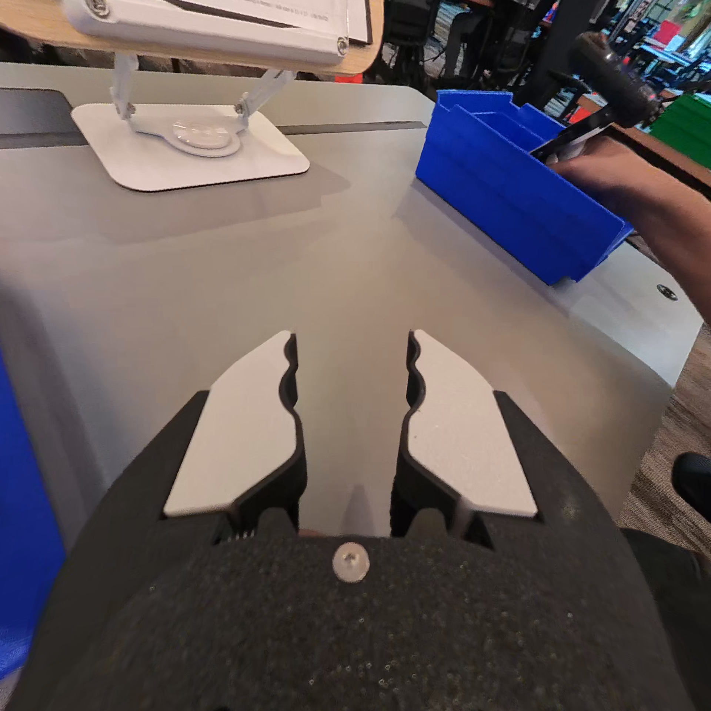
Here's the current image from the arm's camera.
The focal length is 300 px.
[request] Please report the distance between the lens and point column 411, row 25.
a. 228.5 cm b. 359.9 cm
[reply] a
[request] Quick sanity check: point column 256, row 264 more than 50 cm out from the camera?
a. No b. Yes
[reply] a
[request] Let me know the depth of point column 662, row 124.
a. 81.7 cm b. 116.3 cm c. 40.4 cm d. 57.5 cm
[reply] b
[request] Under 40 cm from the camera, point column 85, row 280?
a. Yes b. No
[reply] a
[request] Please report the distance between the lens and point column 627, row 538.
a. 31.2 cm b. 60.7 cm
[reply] a
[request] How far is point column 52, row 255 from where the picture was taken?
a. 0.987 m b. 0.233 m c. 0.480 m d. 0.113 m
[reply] b
